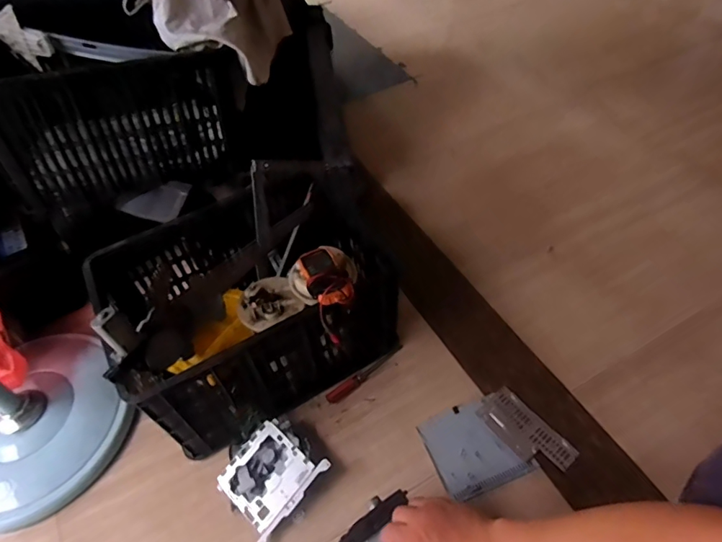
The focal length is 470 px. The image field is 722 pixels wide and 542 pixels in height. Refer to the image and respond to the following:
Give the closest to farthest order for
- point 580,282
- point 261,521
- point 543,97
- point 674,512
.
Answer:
point 674,512
point 261,521
point 580,282
point 543,97

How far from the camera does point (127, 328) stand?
2.292 feet

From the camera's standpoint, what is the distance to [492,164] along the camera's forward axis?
4.886ft

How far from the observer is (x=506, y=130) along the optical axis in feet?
5.055

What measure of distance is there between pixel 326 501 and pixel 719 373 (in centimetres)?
91.6

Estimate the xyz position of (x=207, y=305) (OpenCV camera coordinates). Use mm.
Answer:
(-268, 61, 822)

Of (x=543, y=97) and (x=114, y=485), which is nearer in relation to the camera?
(x=114, y=485)

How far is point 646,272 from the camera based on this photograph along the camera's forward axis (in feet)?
3.890

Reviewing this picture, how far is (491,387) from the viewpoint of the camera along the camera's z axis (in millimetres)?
966

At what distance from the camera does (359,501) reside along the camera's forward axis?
2.725ft

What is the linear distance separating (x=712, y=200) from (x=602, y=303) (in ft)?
1.628

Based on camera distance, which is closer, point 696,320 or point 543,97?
point 696,320

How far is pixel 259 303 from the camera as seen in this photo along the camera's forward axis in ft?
2.703

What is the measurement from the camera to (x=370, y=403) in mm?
956

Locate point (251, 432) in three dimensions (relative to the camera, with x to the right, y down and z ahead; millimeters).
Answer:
(-201, 296, 869)

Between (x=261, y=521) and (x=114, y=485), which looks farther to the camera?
(x=114, y=485)

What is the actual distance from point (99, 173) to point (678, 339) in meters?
1.357

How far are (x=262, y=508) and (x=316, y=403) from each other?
0.724ft

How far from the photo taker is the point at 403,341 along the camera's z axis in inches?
41.29

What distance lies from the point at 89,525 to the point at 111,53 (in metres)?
0.914

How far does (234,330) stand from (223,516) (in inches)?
13.23

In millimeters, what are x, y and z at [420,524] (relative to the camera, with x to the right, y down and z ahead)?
(64, 273, 509)

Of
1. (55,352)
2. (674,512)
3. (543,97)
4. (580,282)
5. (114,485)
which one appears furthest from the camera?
(543,97)
